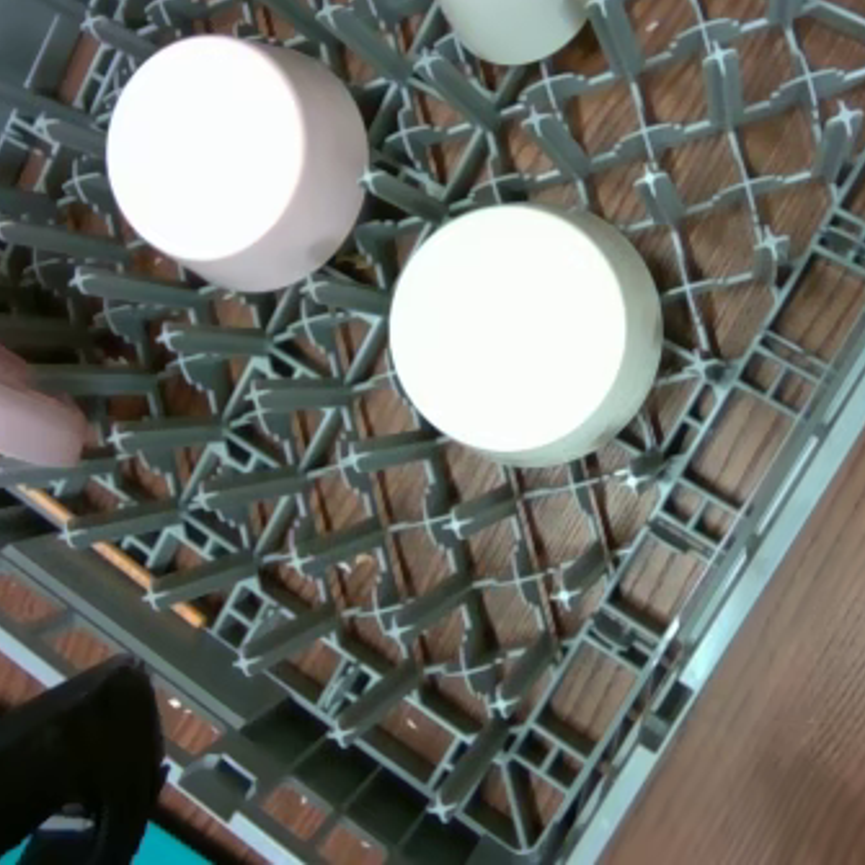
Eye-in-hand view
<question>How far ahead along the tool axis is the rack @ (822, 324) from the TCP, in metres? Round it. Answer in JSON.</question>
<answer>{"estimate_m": 0.30}</answer>
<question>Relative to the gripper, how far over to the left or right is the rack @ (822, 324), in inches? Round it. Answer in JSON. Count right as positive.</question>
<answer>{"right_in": 5}</answer>
